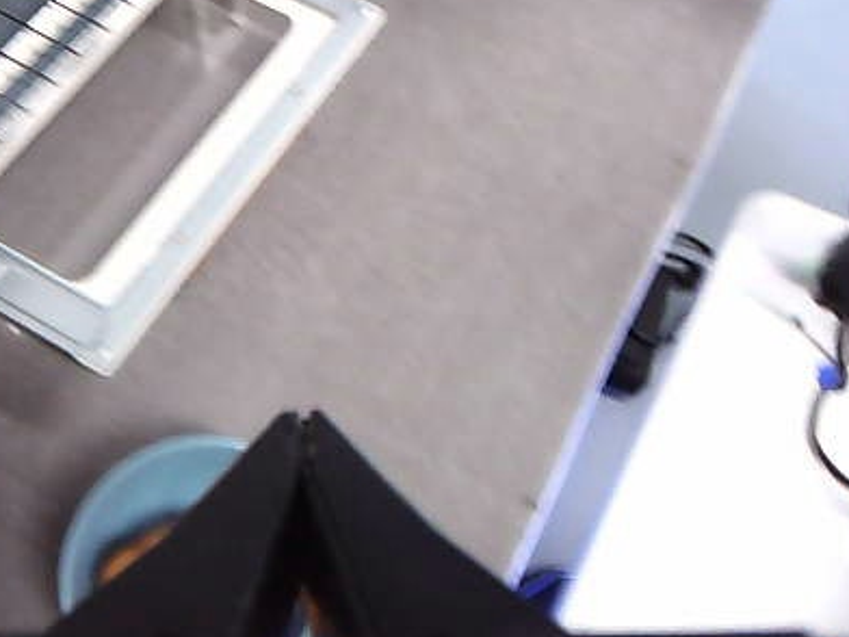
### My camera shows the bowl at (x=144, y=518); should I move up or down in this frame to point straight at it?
Needs to go down.

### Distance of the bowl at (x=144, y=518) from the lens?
Roughly 48.4 centimeters.

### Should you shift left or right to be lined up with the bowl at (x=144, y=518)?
Left for the bowl at (x=144, y=518).

